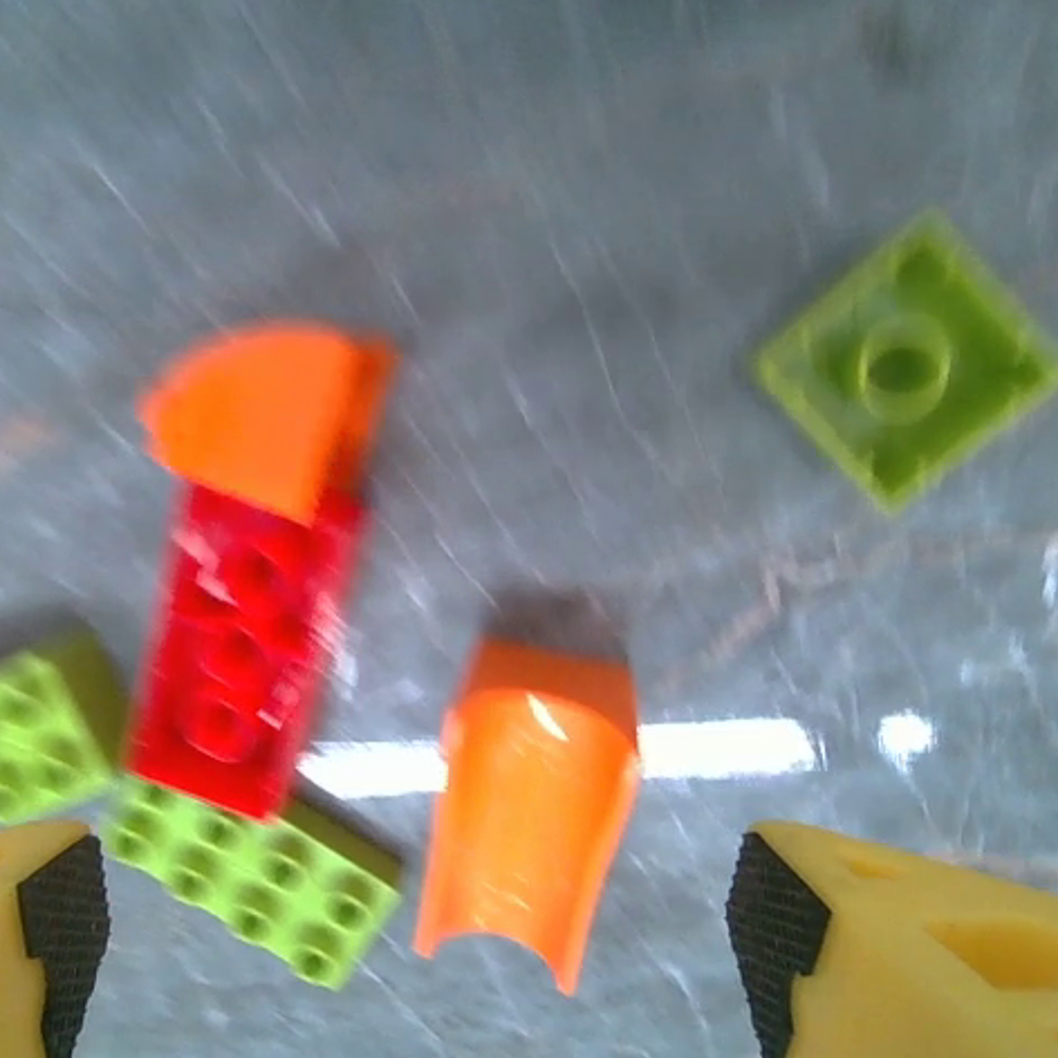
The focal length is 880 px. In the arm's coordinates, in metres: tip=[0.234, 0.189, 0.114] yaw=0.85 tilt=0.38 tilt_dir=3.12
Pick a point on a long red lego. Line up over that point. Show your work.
Long red lego: pixel (243, 673)
Going straight down, the gripper lands at: (508, 668)
Offset right in the picture ≈ -0.051 m
Offset up in the picture ≈ -0.005 m
Picture right, in the arm's axes = (cos(yaw), sin(yaw)) = (cos(0.85), sin(0.85)) = (0.660, 0.751)
Picture up, in the arm's axes = (-sin(yaw), cos(yaw)) = (-0.751, 0.660)
Move = offset right × picture right + offset up × picture up = -0.051 × (0.660, 0.751) + (-0.005) × (-0.751, 0.660) = (-0.030, -0.042) m
Target = tip + move = (0.234, 0.189) + (-0.030, -0.042) = (0.204, 0.147) m
Distance to move = √((-0.030)² + (-0.042)²) = 0.052 m
Lined up before the move (within 0.02 m)? 0.052 ≥ 0.02, so no
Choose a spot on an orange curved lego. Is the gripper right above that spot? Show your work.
Orange curved lego: pixel (534, 808)
Going straight down, the gripper lands at: (508, 668)
Offset right in the picture ≈ 0.006 m
Offset up in the picture ≈ -0.025 m
Picture right, in the arm's axes = (cos(yaw), sin(yaw)) = (cos(0.85), sin(0.85)) = (0.660, 0.751)
Picture up, in the arm's axes = (-sin(yaw), cos(yaw)) = (-0.751, 0.660)
Move = offset right × picture right + offset up × picture up = 0.006 × (0.660, 0.751) + (-0.025) × (-0.751, 0.660) = (0.023, -0.012) m
Target = tip + move = (0.234, 0.189) + (0.023, -0.012) = (0.257, 0.177) m
Distance to move = √(0.023² + (-0.012)²) = 0.026 m
Lined up (within 0.02 m)? 0.026 ≥ 0.02, so no
